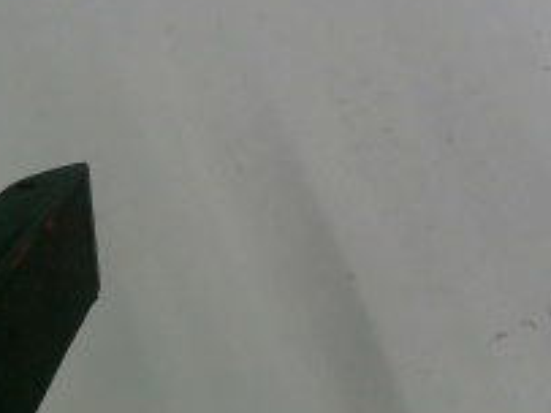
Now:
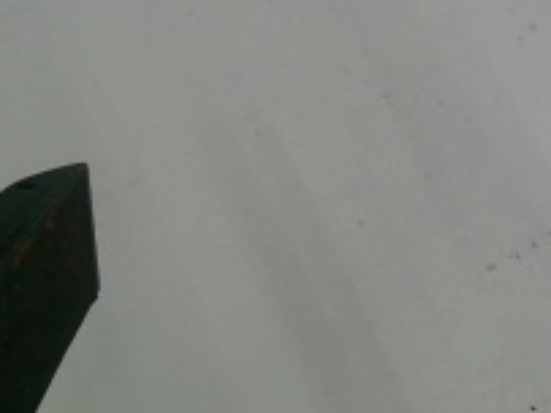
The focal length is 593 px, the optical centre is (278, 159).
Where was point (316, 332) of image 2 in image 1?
[293, 399]
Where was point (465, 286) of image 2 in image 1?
[466, 355]
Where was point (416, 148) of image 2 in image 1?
[418, 192]
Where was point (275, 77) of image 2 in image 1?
[262, 105]
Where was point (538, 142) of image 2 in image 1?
out of view
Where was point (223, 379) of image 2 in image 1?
out of view
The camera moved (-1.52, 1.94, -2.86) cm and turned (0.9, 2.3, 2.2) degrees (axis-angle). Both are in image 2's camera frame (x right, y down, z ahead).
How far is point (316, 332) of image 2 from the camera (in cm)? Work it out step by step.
Match in image 1: (293, 399)
Lens distortion: small
Corrected for the turn = (293, 399) rotated by (-0.9, -2.3, -2.2) degrees = (279, 409)
Parallax in y = 409 - 332 = 77 px
Pixels from centre = 409 - 159 = 250 px
Depth = (focal length × move down - pixels from centre × move ahead) / parallax = (593 × 1.94 - 250 × (-2.86)) / 77 = (1150.42 - (-715)) / 77 = 1865.42 / 77 = 24.2 cm
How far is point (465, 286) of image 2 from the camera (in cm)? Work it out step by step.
Match in image 1: (466, 355)
Lens distortion: small
Corrected for the turn = (466, 355) rotated by (-0.9, -2.3, -2.2) degrees = (448, 356)
Parallax in y = 356 - 286 = 70 px
Pixels from centre = 356 - 159 = 197 px
Depth = (focal length × move down - pixels from centre × move ahead) / parallax = (593 × 1.94 - 197 × (-2.86)) / 70 = (1150.42 - (-563.42)) / 70 = 1713.84 / 70 = 24.5 cm
